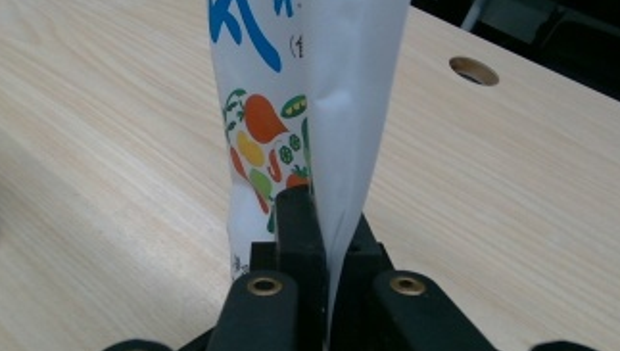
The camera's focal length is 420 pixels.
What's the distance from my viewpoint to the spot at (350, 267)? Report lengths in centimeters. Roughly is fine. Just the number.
8
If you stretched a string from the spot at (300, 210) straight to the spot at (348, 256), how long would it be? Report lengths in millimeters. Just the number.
19
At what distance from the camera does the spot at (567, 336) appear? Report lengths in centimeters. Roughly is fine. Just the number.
22
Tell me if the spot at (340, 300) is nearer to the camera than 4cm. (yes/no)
no
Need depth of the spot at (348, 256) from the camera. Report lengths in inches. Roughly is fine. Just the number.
3
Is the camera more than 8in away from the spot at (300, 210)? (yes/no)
no
